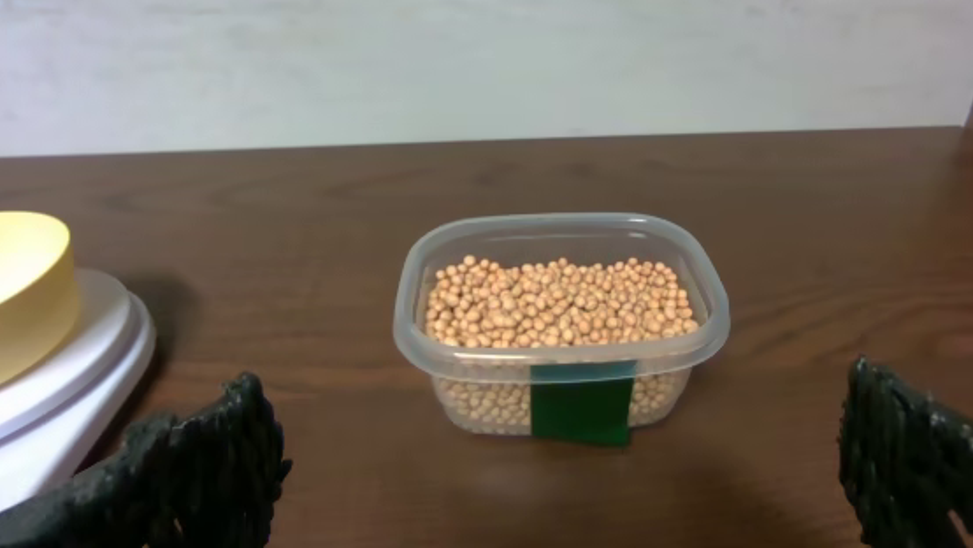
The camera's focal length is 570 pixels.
* **the yellow scoop along-axis offset from fingertips (mm):** 154
* **the white scale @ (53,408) camera distance (mm):** 268
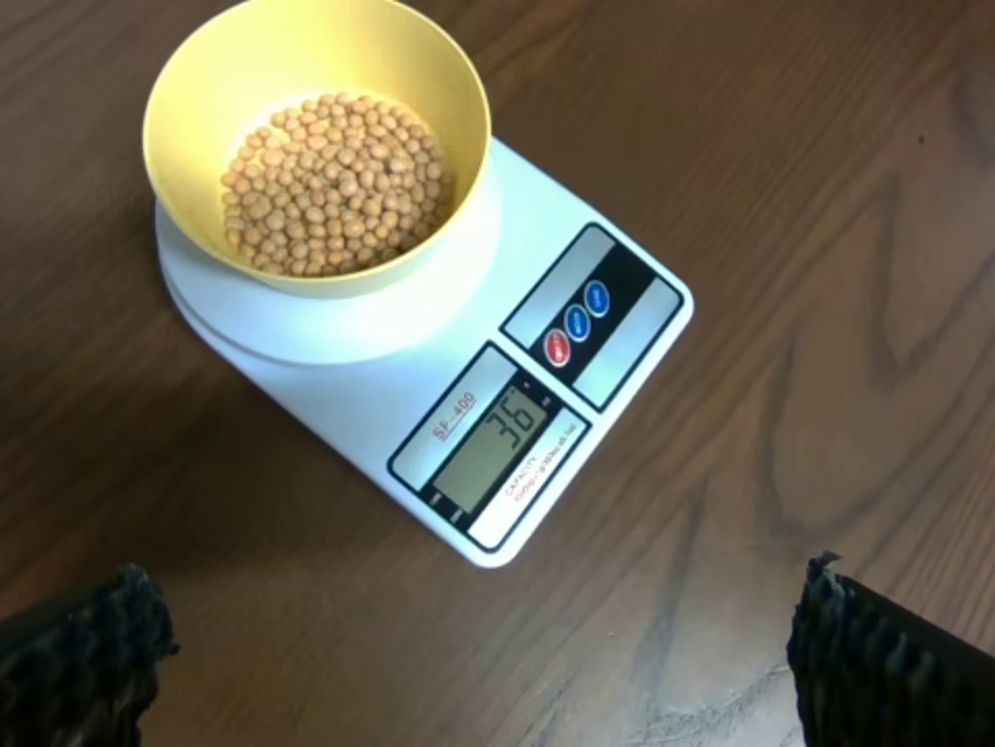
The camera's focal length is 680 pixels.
* **the scale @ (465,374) along-axis offset from fingertips (mm):** 177
* **the display camera distance (mm):** 274
